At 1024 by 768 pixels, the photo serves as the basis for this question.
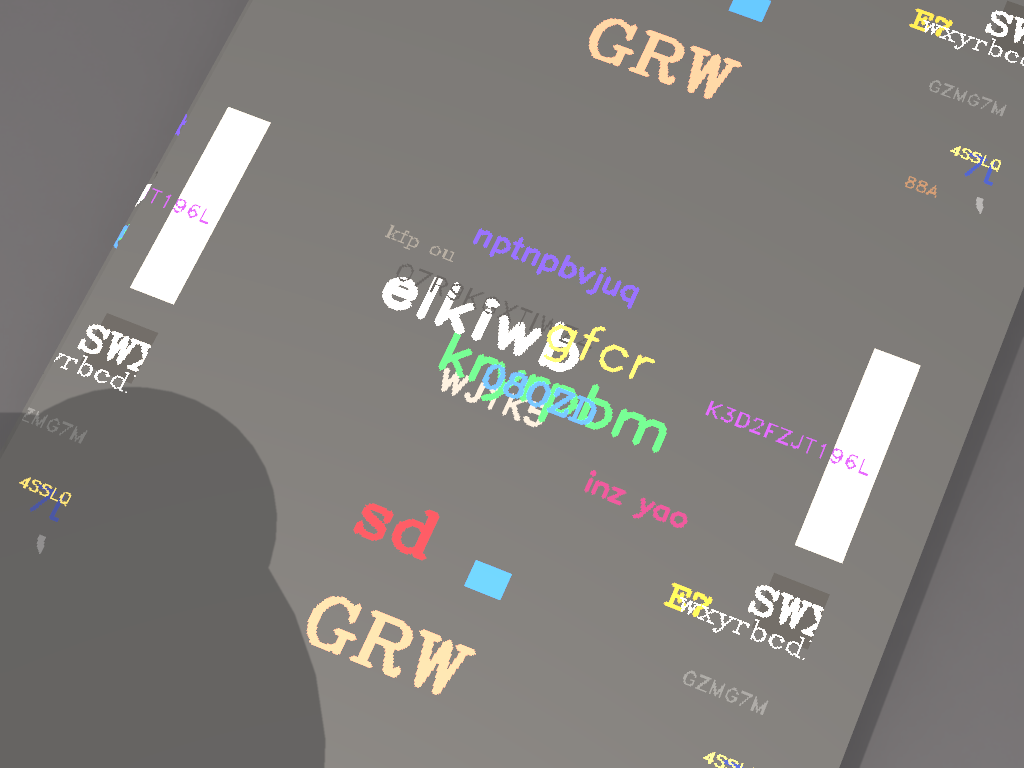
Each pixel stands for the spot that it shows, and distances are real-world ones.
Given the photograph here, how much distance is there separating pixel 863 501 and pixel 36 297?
145 millimetres

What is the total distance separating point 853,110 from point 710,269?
0.041 meters

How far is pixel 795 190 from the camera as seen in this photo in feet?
1.565

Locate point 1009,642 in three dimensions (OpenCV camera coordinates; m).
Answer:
(0.081, 0.042, 0.454)

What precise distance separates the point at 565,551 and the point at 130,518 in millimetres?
70

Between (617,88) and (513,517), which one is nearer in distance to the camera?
(513,517)

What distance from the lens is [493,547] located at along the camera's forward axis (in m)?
0.447

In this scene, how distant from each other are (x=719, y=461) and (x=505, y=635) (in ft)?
0.151

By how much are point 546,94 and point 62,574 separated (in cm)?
11.9

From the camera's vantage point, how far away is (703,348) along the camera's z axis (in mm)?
463

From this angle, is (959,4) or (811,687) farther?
(959,4)

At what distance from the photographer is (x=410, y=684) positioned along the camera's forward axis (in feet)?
1.434

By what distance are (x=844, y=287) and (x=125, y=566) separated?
0.128 m

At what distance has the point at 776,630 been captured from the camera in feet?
1.450

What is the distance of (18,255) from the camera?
0.483 meters

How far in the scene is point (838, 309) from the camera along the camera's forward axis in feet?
1.532

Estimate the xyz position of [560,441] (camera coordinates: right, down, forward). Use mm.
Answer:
(8, 9, 456)

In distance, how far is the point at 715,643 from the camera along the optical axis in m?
0.441

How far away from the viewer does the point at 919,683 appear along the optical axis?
45.1 cm

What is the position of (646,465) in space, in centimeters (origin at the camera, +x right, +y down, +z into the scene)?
(2.2, 1.3, 45.4)

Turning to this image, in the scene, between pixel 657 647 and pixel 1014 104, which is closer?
pixel 657 647
